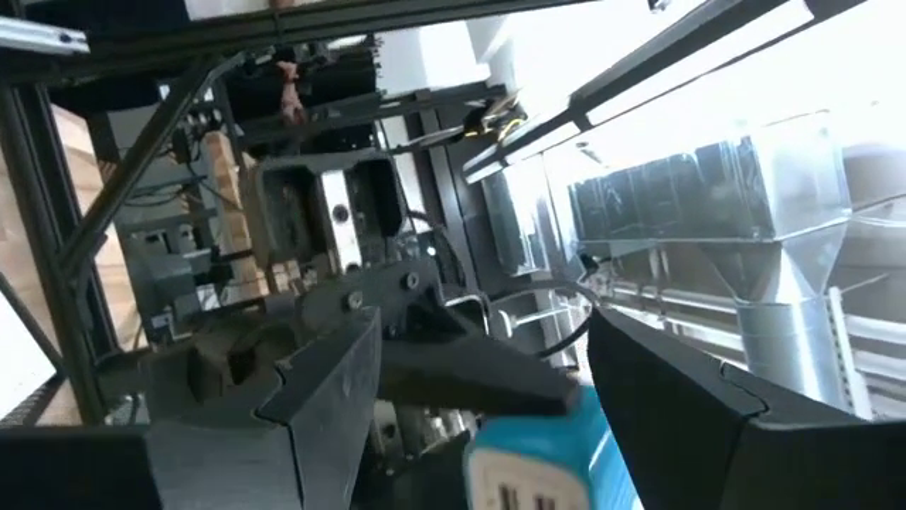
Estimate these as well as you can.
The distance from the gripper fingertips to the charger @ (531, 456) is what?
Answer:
The gap from the gripper tips to the charger @ (531, 456) is around 1 in.
